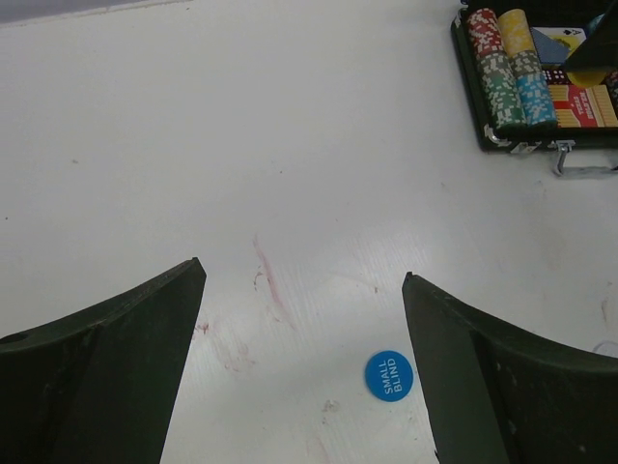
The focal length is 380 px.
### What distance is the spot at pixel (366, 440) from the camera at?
14.6 in

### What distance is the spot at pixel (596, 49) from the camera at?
15.3 in

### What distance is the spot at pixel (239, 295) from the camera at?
15.6 in

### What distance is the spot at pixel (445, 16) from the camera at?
21.5 in

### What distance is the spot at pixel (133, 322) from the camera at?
3.8 in

